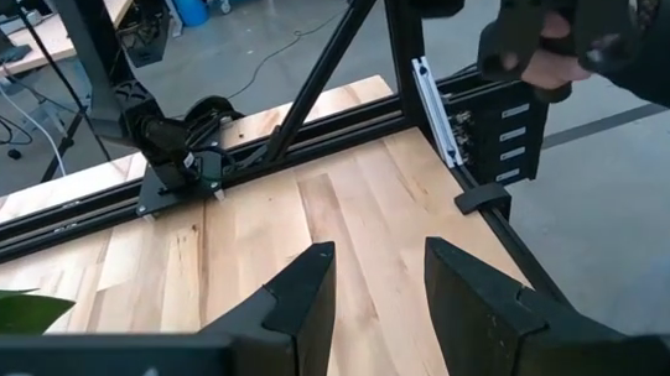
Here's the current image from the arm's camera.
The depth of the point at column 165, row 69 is 3.26 m.
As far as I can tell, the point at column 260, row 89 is 2.66 m from the camera.
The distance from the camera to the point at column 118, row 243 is 0.56 m.
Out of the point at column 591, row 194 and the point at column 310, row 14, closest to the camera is the point at column 591, row 194.
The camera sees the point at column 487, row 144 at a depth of 0.63 m.
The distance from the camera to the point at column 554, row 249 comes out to 1.31 m.
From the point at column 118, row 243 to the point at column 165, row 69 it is 3.08 m.
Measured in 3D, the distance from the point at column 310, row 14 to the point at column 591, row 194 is 2.81 m.
